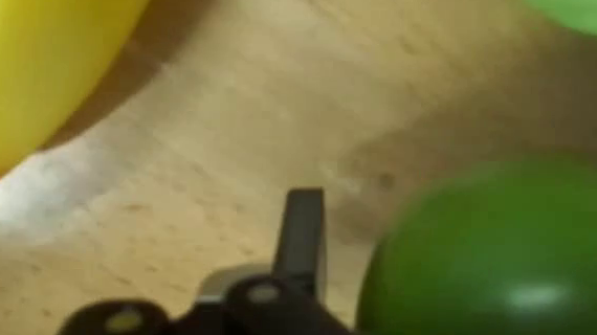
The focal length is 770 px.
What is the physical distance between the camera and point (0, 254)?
198 mm

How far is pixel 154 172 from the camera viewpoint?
182mm

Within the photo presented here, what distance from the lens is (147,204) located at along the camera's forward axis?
184mm

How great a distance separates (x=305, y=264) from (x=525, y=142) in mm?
59

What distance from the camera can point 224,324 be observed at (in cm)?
11.6

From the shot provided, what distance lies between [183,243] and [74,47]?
0.174 feet

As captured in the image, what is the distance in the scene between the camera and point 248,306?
0.112 metres

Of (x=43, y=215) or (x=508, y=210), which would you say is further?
(x=43, y=215)

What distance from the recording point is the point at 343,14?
0.531ft

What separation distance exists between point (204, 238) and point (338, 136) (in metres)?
0.041

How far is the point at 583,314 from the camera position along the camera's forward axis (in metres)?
0.105

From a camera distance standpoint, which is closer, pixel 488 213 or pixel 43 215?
pixel 488 213

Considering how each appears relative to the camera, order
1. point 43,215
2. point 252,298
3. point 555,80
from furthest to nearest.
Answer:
1. point 43,215
2. point 555,80
3. point 252,298

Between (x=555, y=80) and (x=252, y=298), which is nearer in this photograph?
(x=252, y=298)

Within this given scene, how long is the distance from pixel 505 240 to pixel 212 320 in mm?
46

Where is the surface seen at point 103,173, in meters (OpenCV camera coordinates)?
(-0.045, 0.002, 0.185)

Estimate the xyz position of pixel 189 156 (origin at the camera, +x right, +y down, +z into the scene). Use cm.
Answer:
(-2.4, -0.2, 17.9)

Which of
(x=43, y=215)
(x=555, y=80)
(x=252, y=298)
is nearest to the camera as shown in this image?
(x=252, y=298)

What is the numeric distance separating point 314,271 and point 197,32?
67mm

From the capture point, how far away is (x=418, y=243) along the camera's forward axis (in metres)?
0.122

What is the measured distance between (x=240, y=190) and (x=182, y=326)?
63mm

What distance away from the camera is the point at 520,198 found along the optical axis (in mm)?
117

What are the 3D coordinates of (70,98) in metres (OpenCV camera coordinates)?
(-0.046, -0.014, 0.164)
